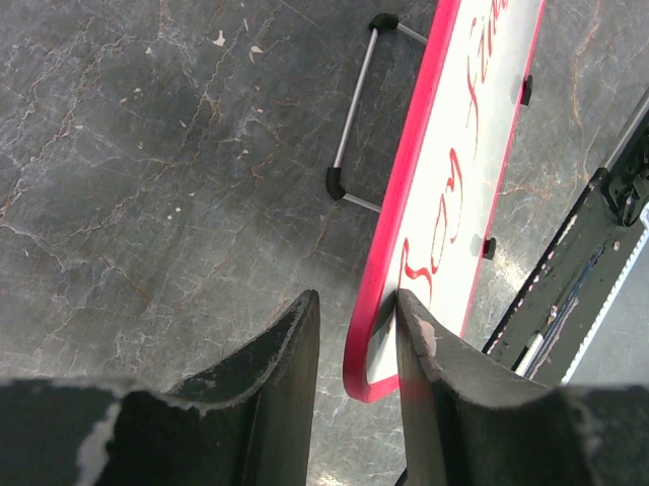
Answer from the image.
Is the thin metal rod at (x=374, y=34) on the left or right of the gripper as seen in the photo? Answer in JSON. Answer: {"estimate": "right"}
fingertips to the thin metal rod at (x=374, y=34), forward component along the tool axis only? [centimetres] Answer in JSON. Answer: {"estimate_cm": 27.2}
